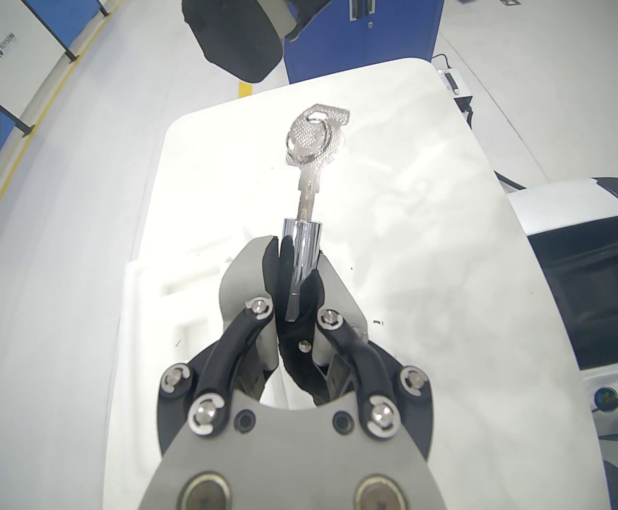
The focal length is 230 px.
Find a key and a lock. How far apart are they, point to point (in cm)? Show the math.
Key: at (314, 140), depth: about 10.1 cm
Lock: at (303, 241), depth: about 10.5 cm
Offset across the image: about 4.5 cm
Depth offset = 10.5 - 10.1 = 0.4 cm
Total distance = sqrt(offset across the image^2 + depth offset^2) = sqrt(4.5^2 + 0.4^2) = 4.5 cm
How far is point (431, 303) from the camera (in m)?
0.28
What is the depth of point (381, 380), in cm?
6.7
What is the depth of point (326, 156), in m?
0.10
